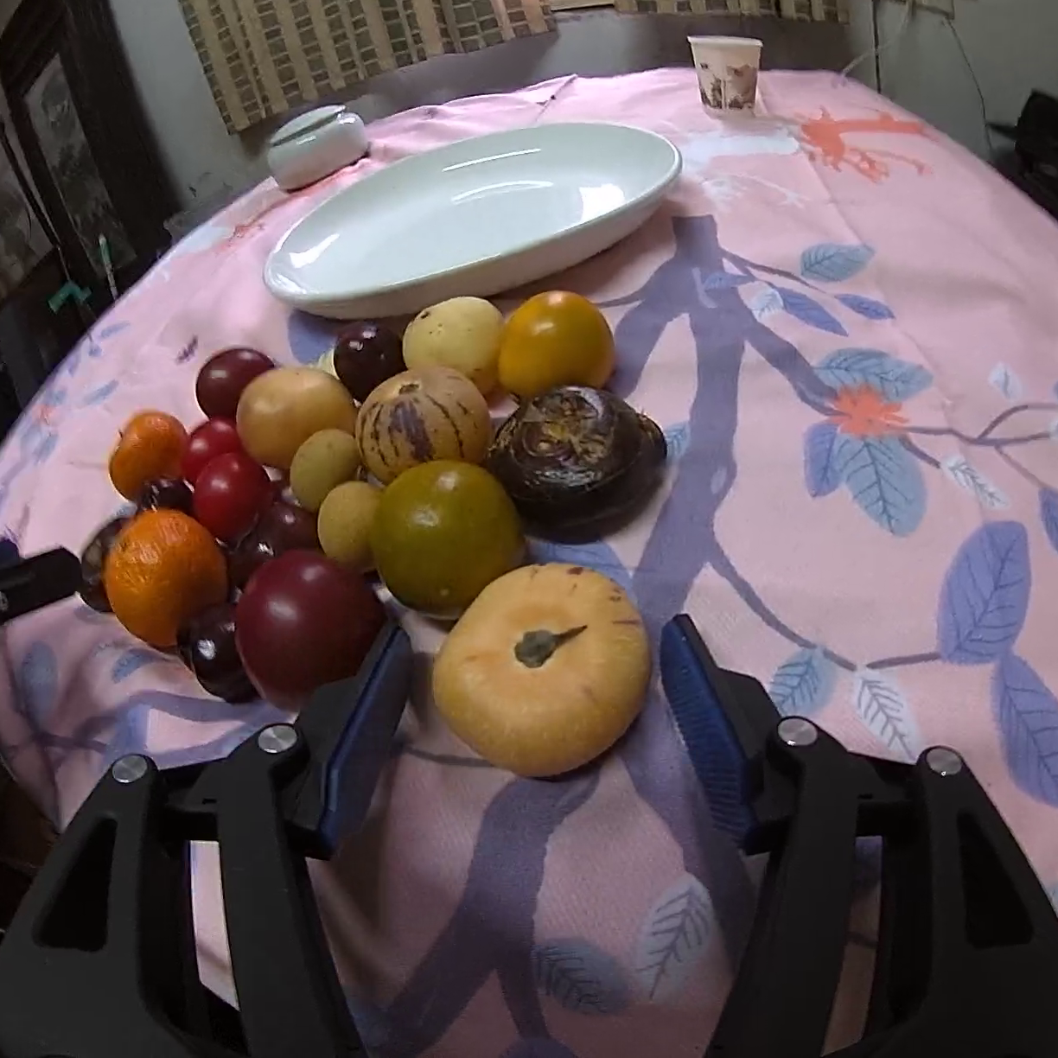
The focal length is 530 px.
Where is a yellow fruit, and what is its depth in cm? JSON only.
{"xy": [555, 341], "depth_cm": 16.0}
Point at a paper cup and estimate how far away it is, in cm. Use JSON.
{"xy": [728, 60], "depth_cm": 34.0}
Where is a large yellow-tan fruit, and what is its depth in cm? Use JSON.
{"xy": [541, 673], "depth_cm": 9.8}
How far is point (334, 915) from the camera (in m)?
0.082
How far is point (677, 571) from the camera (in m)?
0.133
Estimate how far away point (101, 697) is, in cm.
12.5
